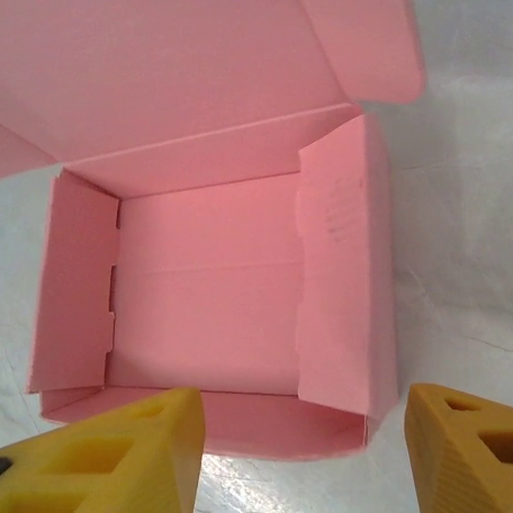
To increase the distance from the lid at (68, 68), which vertical direction in the image should the gripper take?

down

In the picture, is the lid at (68, 68) further left or further right than the salmon-pink cardboard paper box at (217, 257)?

left

If someone dragged the lid at (68, 68) to the salmon-pink cardboard paper box at (217, 257), would that drag bring the object closer to the camera or farther from it?

farther

